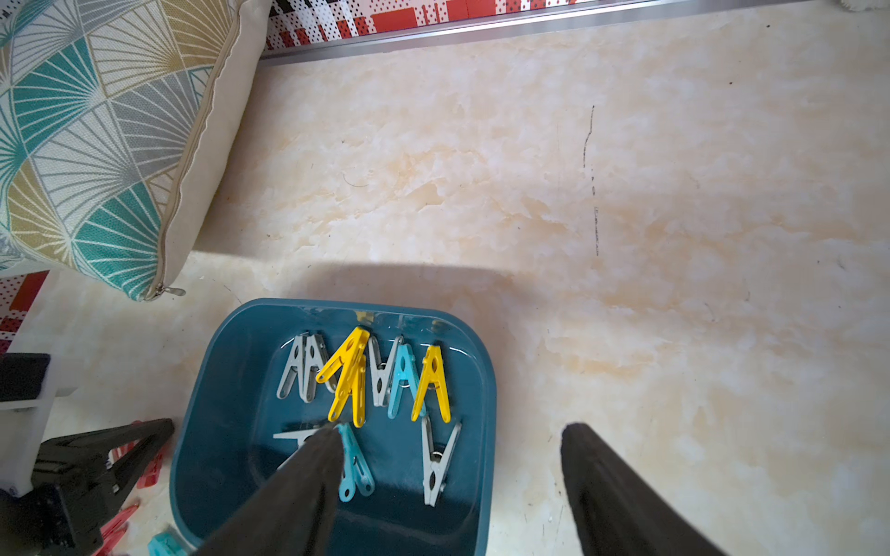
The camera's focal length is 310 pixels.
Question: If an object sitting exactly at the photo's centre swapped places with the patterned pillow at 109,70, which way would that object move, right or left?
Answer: Left.

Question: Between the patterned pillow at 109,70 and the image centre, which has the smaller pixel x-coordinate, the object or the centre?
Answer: The object.

